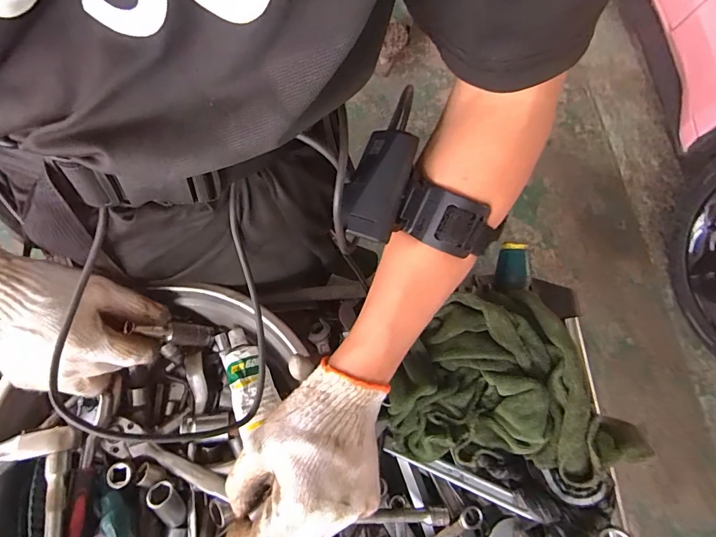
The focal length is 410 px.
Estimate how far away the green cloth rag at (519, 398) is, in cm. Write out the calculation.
Endpoints: (392, 437), (646, 438)
Actual span ≈ 22.0 cm
Span in the image = √((646 - 392)² + (438 - 437)²) = 254 px
Depth = focal length · actual span / span in the image = 410 · 22.0 / 254 = 35.5 cm
